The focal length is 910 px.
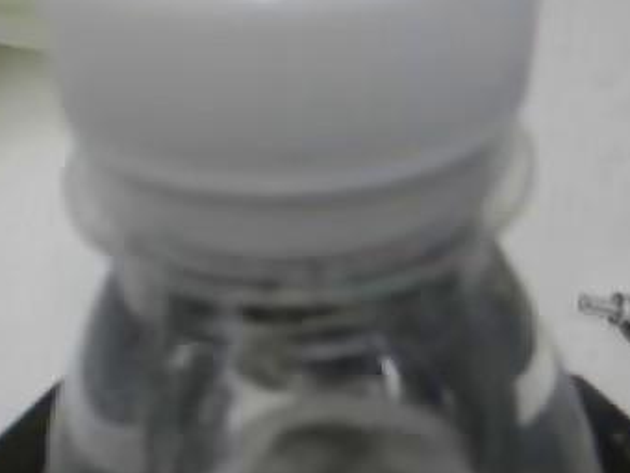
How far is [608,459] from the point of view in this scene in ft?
0.32

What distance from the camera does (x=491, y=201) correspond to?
33.0cm

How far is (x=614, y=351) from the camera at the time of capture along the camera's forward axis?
0.32 metres

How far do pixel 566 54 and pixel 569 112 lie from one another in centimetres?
2.2

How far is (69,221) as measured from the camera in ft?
1.01

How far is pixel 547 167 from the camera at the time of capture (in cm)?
32.8

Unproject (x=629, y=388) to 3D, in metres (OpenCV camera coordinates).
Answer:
(0.106, 0.051, 0.315)

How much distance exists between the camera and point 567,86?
0.34 meters

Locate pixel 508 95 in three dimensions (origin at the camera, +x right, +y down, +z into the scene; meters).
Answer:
(0.071, -0.052, 0.333)

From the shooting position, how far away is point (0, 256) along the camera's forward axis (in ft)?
1.00

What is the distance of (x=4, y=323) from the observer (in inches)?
11.82

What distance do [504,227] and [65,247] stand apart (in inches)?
5.99

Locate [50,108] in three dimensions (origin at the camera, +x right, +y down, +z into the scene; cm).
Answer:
(-9.2, -4.5, 31.5)

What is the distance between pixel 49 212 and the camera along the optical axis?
309mm
